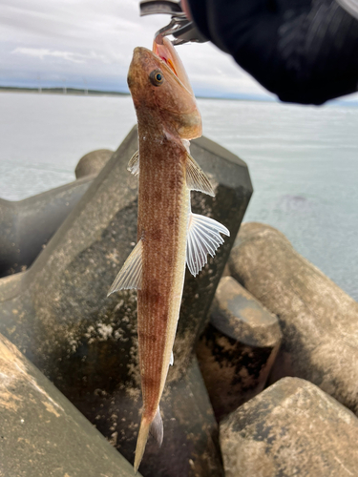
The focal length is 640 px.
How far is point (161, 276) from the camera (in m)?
0.45
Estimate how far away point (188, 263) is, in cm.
46.1
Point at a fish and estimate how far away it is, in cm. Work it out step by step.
Location: (161, 217)
Edge pixels: (135, 468), (169, 41)
Size in pixels = √((169 − 135)² + (468 − 41)²) = 428 px
Actual size ≈ 29.0 cm
Distance from the camera = focal length × actual size ÷ size in pixels = 640 × 29.0 ÷ 428 = 43.4 cm
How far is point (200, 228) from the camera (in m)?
0.46
